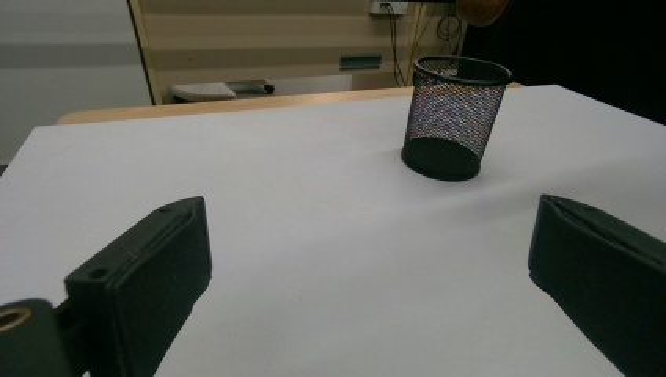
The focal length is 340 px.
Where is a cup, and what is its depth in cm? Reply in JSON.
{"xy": [461, 82], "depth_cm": 28.5}
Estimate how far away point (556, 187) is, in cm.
33.6
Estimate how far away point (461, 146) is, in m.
0.318
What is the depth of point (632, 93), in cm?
92.3
